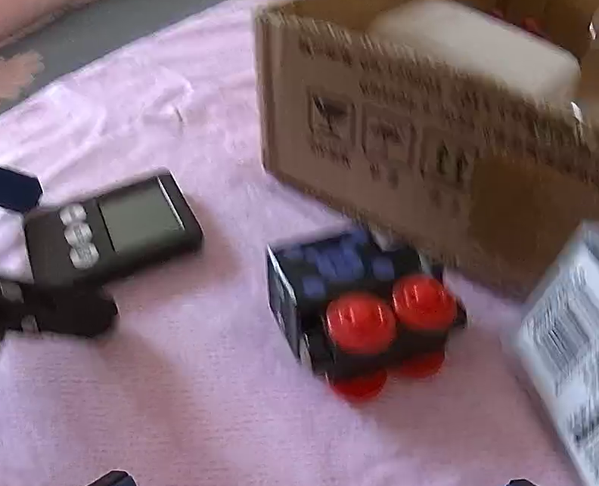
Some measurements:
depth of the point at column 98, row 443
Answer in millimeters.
Somewhere near 160 millimeters.
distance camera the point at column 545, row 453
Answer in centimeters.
The point at column 545, row 453 sits about 16 centimeters away.
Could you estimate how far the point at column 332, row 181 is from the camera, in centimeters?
23 centimeters, roughly.
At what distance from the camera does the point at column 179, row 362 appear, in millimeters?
It's 183 millimeters away.
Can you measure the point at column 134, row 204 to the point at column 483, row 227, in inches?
Estimated: 5 inches.
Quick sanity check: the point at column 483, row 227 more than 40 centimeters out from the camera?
No
